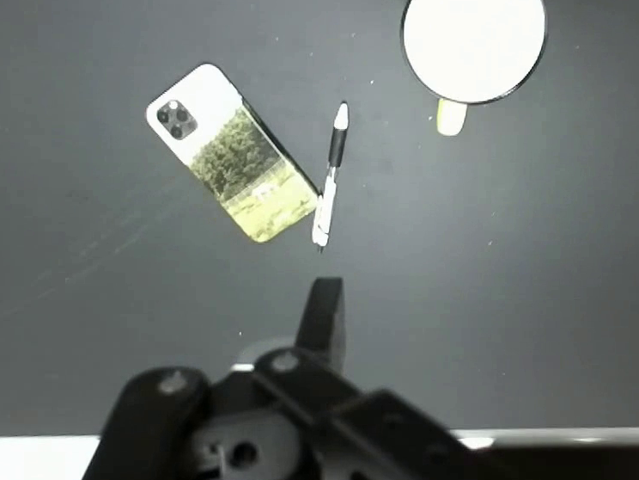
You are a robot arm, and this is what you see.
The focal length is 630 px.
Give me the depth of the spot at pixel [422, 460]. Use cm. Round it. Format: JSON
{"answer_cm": 8}
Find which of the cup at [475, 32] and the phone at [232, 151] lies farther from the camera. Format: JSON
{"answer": "phone"}
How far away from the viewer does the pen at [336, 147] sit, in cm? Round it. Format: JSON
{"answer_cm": 53}
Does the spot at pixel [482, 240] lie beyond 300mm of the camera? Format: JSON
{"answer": true}
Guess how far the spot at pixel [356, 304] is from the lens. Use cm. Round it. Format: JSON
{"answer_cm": 61}
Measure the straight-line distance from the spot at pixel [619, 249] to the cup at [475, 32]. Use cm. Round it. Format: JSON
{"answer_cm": 27}
